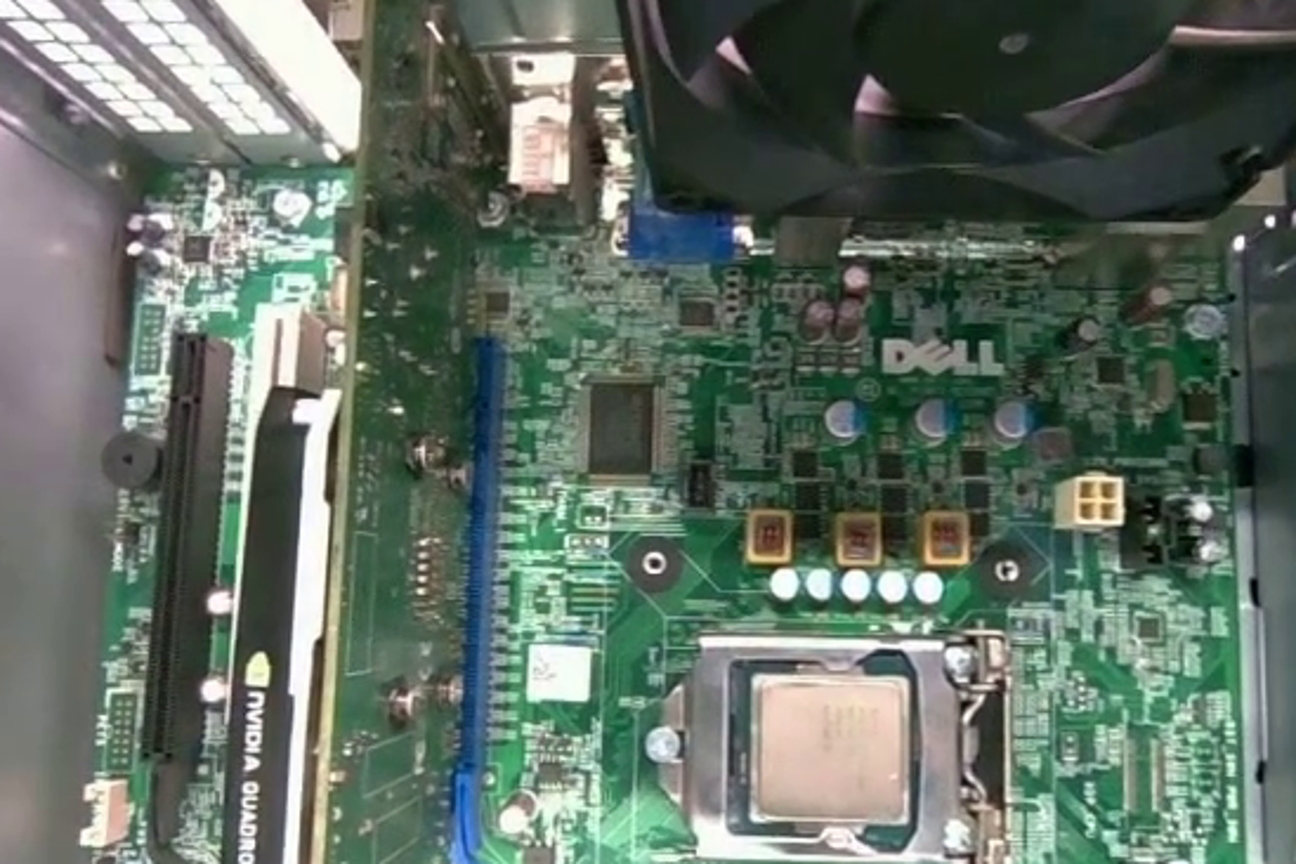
Operator: In terms of distance to the camera, which is greater: the big black fan or the green motherboard?
Robot: the green motherboard
Operator: Compute the depth of the black graphics card in camera coordinates. Give it in centimetres.
Robot: 12.9 cm
Operator: Is the cpu's width under 7 cm?
Robot: yes
Operator: what depth is the cpu at
Give it in centimetres.
Robot: 19.0 cm
